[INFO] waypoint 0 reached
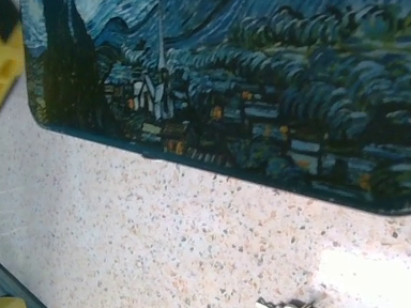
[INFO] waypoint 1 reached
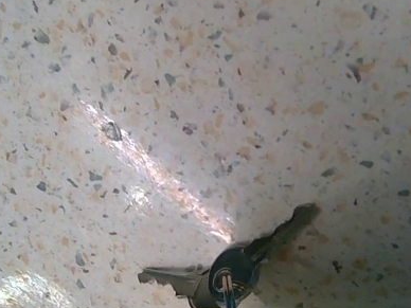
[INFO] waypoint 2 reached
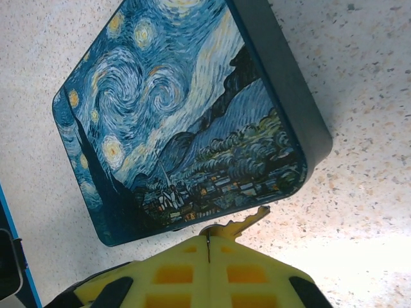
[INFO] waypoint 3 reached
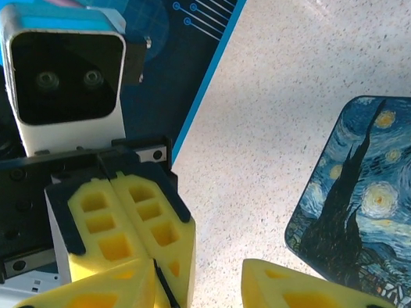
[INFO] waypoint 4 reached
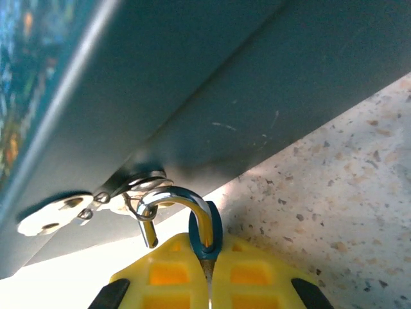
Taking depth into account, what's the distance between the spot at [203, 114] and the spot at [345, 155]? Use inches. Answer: 1.9 in.
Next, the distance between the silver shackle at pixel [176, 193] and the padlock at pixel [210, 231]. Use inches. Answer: 0.8 in.
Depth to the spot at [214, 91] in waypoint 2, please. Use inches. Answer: 4.5 in.
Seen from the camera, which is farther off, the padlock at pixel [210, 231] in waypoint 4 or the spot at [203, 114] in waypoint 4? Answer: The padlock at pixel [210, 231] in waypoint 4.
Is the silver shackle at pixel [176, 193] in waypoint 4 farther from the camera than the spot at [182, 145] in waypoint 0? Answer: No.
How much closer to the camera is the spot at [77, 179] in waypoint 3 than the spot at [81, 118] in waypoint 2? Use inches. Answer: 2.1 in.
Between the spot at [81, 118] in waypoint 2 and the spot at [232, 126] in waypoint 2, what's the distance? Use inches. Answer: 4.9 in.
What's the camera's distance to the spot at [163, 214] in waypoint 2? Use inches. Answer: 5.8 in.
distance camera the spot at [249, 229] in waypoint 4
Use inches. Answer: 3.8 in.
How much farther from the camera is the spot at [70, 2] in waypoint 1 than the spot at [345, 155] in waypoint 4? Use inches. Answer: 1.2 in.
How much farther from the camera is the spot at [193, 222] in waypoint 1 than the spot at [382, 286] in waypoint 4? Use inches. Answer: 1.4 in.
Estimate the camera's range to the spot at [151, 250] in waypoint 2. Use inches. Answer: 11.2 in.
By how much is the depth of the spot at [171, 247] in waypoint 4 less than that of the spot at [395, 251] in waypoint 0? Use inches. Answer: 2.5 in.
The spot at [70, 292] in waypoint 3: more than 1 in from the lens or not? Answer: Yes.
